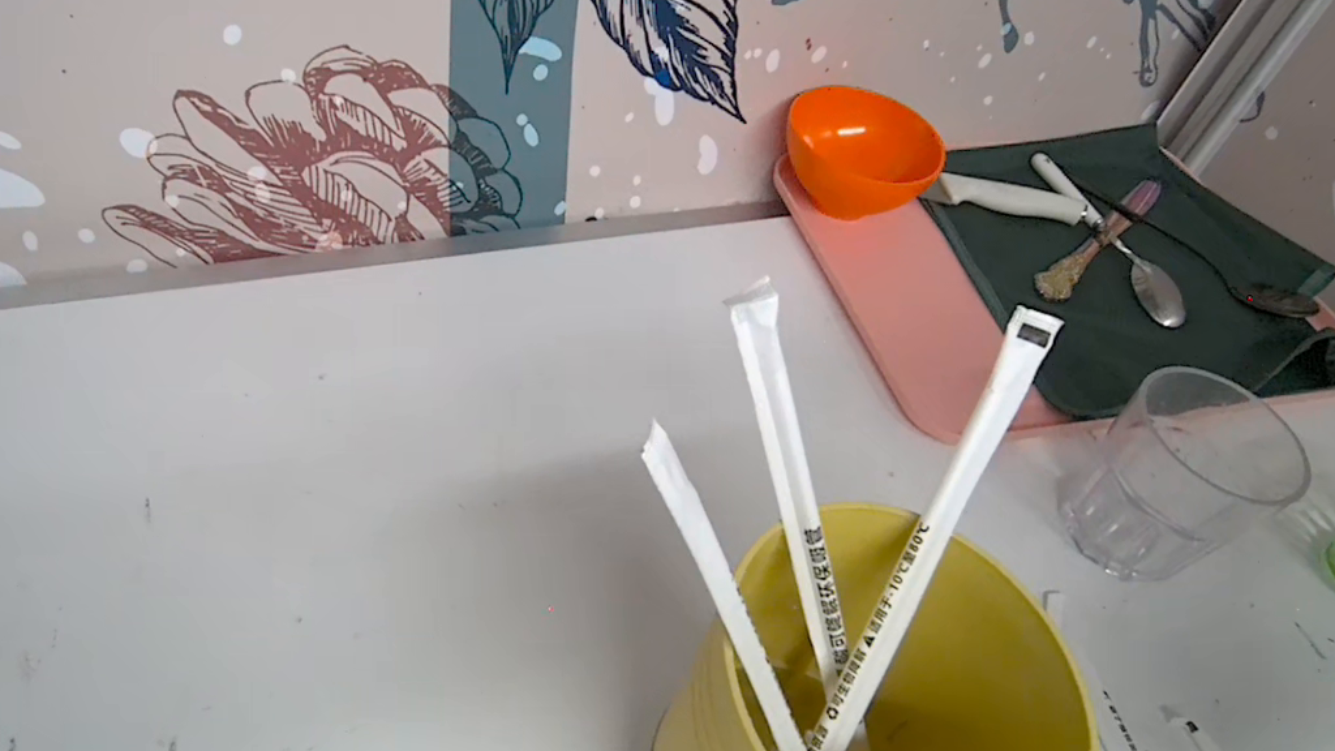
i need the depth for the orange bowl at pixel (865, 146)
No need to be exact.
=> I'd estimate 664 millimetres.
Measure the width of the orange bowl at pixel (865, 146) from the image. No need to be exact.
=> Approximately 121 millimetres.
Next, the distance between the orange bowl at pixel (865, 146) and the dark green cloth at pixel (1210, 247). No need to be exact.
=> Straight line: 286 millimetres.
What's the camera's distance to the flat pink tray at pixel (883, 316)? No need to be exact.
=> That's 600 millimetres.
